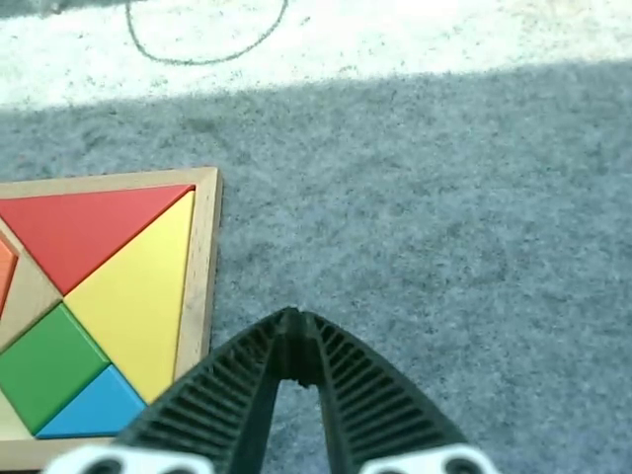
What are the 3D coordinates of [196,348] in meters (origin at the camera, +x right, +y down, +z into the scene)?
(-0.049, 0.041, 0.165)

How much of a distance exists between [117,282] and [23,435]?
62 millimetres

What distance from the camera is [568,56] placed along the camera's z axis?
0.718 ft

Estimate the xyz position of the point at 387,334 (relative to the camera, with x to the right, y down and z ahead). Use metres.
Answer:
(0.022, 0.036, 0.166)

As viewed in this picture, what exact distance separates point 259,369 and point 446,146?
5.55 inches

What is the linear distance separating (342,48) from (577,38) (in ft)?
0.388

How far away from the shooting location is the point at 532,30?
229 millimetres

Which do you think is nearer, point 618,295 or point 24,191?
point 618,295

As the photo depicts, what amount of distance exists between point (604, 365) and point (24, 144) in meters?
0.278

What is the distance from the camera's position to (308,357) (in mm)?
115

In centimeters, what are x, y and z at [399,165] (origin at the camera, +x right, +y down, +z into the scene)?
(3.2, -3.2, 19.9)

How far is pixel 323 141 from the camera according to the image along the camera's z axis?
0.689 feet

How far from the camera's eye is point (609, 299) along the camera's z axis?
0.165 meters

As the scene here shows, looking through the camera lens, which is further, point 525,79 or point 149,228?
point 525,79

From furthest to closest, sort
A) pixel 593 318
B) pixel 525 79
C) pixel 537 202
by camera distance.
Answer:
pixel 525 79 → pixel 537 202 → pixel 593 318

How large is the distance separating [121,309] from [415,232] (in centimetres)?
12.0

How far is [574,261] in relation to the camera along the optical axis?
0.173 m

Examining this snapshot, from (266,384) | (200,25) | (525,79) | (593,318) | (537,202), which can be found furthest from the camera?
(200,25)

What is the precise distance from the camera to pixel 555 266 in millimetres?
173

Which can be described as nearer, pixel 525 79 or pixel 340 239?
pixel 340 239

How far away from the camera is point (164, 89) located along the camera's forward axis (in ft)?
0.775

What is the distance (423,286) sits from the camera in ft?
0.567

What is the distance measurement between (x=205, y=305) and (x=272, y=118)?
0.327ft
